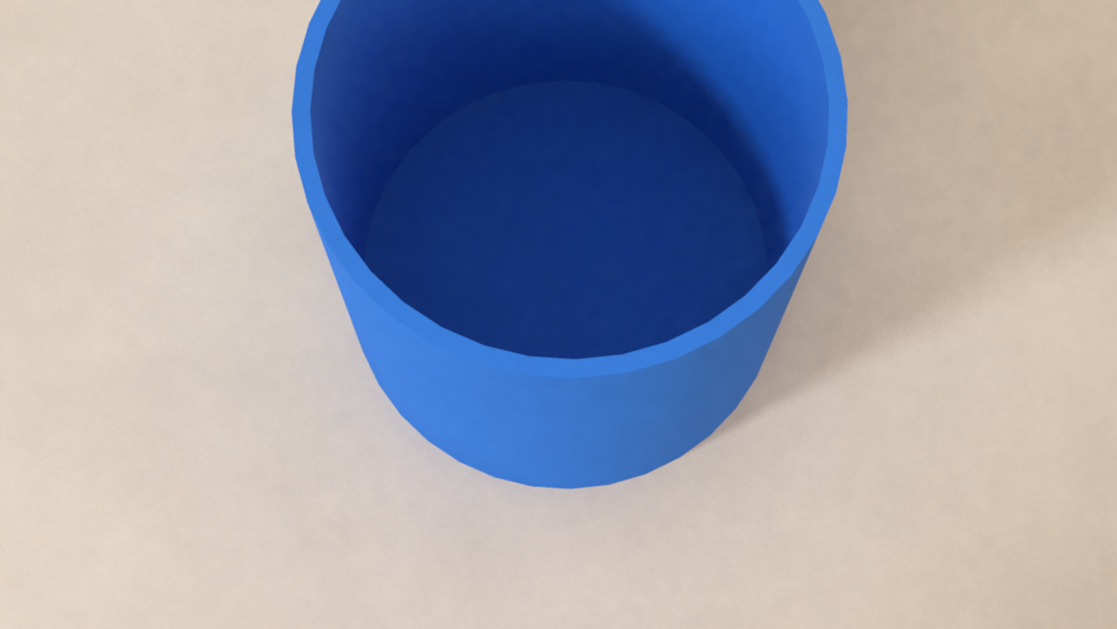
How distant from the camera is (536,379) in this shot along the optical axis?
32.4cm

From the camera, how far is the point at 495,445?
1.261 feet

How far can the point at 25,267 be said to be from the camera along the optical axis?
43.0 centimetres

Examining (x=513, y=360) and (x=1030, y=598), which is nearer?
(x=513, y=360)

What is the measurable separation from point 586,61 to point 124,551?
13.6 centimetres

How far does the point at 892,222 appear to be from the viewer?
0.43 meters

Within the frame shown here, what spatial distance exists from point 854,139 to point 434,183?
0.293 ft

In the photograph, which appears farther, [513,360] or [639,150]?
[639,150]

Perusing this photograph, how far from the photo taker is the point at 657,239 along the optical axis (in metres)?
0.43

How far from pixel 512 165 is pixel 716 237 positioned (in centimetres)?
4.5

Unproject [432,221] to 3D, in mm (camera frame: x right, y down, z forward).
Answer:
(-26, -19, 428)

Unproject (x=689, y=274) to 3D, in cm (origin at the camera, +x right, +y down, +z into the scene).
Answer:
(2.7, -0.8, 42.6)

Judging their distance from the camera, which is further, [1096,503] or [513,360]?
[1096,503]

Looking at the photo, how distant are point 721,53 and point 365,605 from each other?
0.13 m

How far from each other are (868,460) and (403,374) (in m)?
0.11

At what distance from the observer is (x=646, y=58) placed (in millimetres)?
415

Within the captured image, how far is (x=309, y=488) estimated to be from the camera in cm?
41.8

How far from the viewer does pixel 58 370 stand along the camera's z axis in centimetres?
42.4

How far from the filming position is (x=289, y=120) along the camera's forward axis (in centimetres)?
43.8

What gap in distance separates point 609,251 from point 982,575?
0.10 metres

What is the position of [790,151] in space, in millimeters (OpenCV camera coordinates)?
(43, -30, 379)
